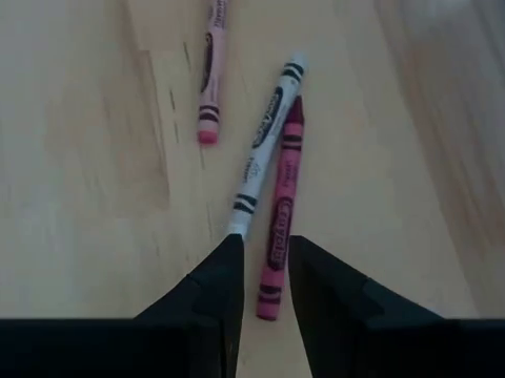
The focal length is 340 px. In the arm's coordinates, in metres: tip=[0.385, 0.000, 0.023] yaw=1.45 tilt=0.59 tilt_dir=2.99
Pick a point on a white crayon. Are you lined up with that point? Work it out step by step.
White crayon: pixel (264, 142)
Where the gripper would land: (262, 253)
Error right in the picture: about 0.002 m
Error up in the picture: about 0.045 m
Picture right, in the arm's axes = (cos(yaw), sin(yaw)) = (cos(1.45), sin(1.45)) = (0.121, 0.993)
Picture up, in the arm's axes = (-sin(yaw), cos(yaw)) = (-0.993, 0.121)
Move = error right * picture right + error up * picture up = 0.002 * (0.121, 0.993) + 0.045 * (-0.993, 0.121) = (-0.044, 0.007) m
New position = tip + move = (0.385, 0.000) + (-0.044, 0.007) = (0.341, 0.007) m
Distance to move = sqrt((-0.044)^2 + 0.007^2) = 0.045 m
Lined up (within 0.02 m)? 0.045 >= 0.02, so no
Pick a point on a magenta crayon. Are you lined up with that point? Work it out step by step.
Magenta crayon: pixel (281, 227)
Where the gripper would land: (262, 253)
Error right in the picture: about 0.008 m
Error up in the picture: about 0.010 m
Picture right, in the arm's axes = (cos(yaw), sin(yaw)) = (cos(1.45), sin(1.45)) = (0.121, 0.993)
Picture up, in the arm's axes = (-sin(yaw), cos(yaw)) = (-0.993, 0.121)
Move = error right * picture right + error up * picture up = 0.008 * (0.121, 0.993) + 0.010 * (-0.993, 0.121) = (-0.009, 0.009) m
New position = tip + move = (0.385, 0.000) + (-0.009, 0.009) = (0.376, 0.009) m
Distance to move = sqrt((-0.009)^2 + 0.009^2) = 0.013 m
Lined up (within 0.02 m)? 0.013 < 0.02, so yes
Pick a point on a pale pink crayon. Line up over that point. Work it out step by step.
Pale pink crayon: pixel (208, 78)
Where the gripper would land: (262, 253)
Error right in the picture: about -0.022 m
Error up in the picture: about 0.072 m
Picture right, in the arm's axes = (cos(yaw), sin(yaw)) = (cos(1.45), sin(1.45)) = (0.121, 0.993)
Picture up, in the arm's axes = (-sin(yaw), cos(yaw)) = (-0.993, 0.121)
Move = error right * picture right + error up * picture up = -0.022 * (0.121, 0.993) + 0.072 * (-0.993, 0.121) = (-0.074, -0.013) m
New position = tip + move = (0.385, 0.000) + (-0.074, -0.013) = (0.311, -0.013) m
Distance to move = sqrt((-0.074)^2 + (-0.013)^2) = 0.075 m
Already lined up (within 0.02 m)? 0.075 >= 0.02, so no
